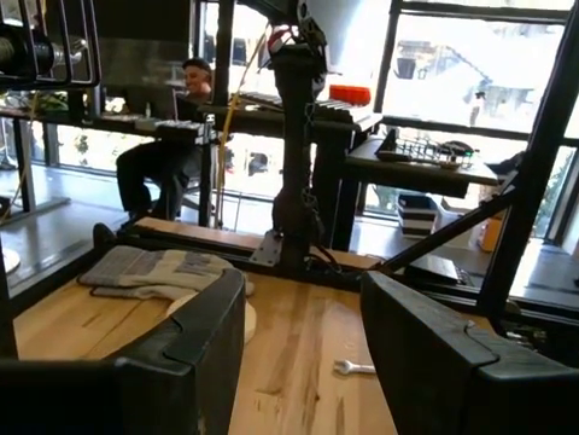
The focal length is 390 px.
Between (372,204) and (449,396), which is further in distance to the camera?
(372,204)

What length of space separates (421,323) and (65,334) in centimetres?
58.6

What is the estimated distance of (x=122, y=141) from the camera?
12.052ft

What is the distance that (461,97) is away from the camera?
3128mm

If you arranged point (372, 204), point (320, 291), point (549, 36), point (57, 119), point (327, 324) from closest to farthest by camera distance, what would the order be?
point (327, 324)
point (320, 291)
point (57, 119)
point (549, 36)
point (372, 204)

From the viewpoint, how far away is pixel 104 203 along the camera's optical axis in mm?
3394

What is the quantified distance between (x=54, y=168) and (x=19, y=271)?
2.310 metres

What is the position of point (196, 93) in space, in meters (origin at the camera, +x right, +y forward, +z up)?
(-0.615, 2.509, 0.806)

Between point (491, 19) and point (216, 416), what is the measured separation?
3.538m

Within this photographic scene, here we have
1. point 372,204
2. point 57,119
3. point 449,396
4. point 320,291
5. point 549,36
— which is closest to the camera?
point 449,396

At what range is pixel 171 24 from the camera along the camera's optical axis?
319.3 cm

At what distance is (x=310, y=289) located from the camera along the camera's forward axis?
740mm

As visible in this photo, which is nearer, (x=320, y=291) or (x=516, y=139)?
(x=320, y=291)

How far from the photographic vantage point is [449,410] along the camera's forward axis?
0.211 feet

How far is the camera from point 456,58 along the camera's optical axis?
3.050 metres

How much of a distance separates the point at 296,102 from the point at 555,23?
3151 millimetres

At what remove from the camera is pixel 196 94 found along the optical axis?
2.498 meters

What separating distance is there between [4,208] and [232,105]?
269.8 centimetres

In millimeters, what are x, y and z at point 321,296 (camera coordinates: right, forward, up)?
(56, 719, -145)

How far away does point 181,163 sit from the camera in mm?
2518

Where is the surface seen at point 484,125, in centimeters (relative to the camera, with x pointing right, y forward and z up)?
(151.1, 315.6, 72.1)

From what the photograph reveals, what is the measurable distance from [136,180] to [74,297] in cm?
215.4

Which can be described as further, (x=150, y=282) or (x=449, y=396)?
(x=150, y=282)
